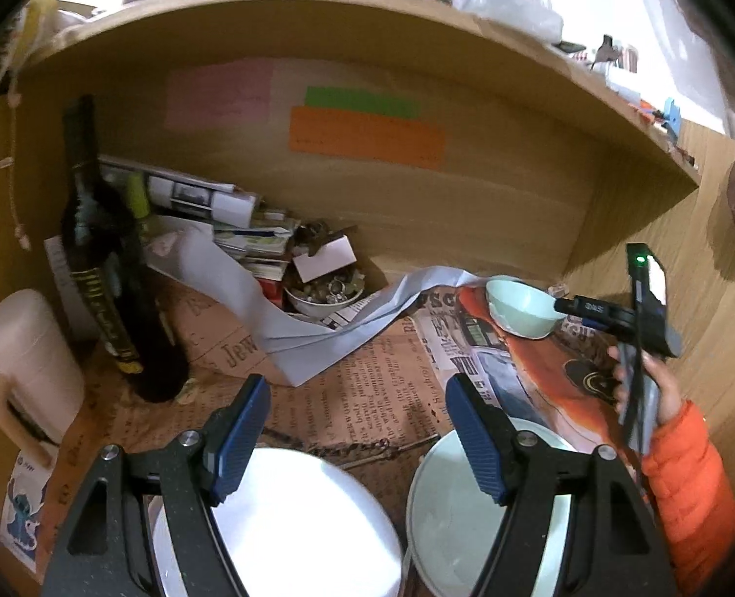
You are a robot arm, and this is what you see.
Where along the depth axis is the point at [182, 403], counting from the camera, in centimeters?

Approximately 24.1 cm.

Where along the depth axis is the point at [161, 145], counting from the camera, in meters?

It's roughly 0.299 m from the lens.

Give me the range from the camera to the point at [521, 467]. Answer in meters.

It's about 0.064 m away.

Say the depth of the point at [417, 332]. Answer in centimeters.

About 39.8 cm.

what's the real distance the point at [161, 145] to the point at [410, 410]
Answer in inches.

Roughly 18.2 in in a straight line.

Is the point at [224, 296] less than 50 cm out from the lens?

Yes.

